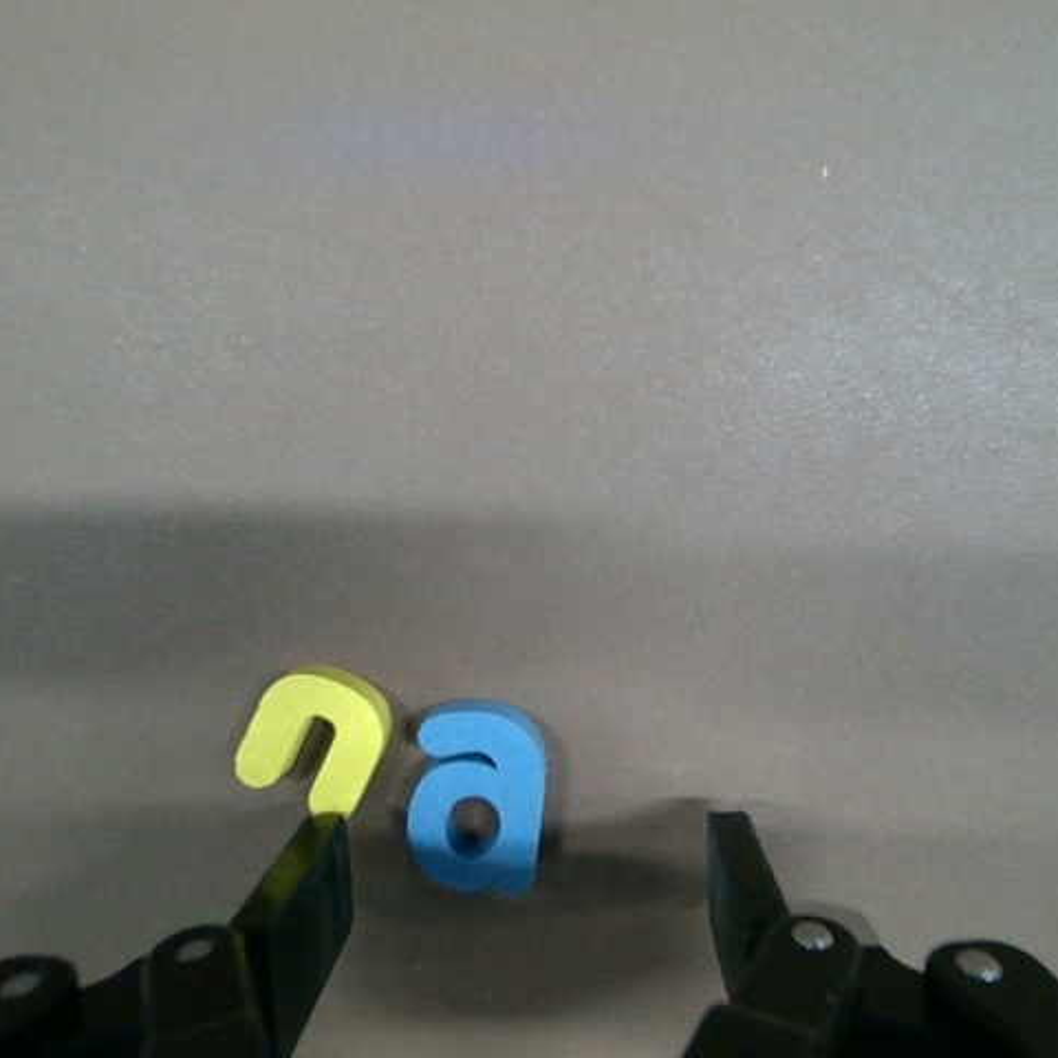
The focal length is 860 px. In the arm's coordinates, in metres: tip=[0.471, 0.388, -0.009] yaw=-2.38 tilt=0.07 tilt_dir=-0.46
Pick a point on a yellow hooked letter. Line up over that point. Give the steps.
Yellow hooked letter: pixel (353, 739)
Where the gripper would land: (528, 842)
Error right in the image ≈ -0.029 m
Error up in the image ≈ 0.025 m
Image right, in the arm's axes = (cos(yaw), sin(yaw)) = (cos(-2.38), sin(-2.38)) = (-0.724, -0.690)
Image up, in the arm's axes = (-sin(yaw), cos(yaw)) = (0.690, -0.724)
Move = error right × image right + error up × image up = -0.029 × (-0.724, -0.690) + 0.025 × (0.690, -0.724) = (0.038, 0.002) m
Target = tip + move = (0.471, 0.388) + (0.038, 0.002) = (0.509, 0.390) m
Distance to move = √(0.038² + 0.002²) = 0.038 m
Lined up already (within 0.02 m)? 0.038 ≥ 0.02, so no
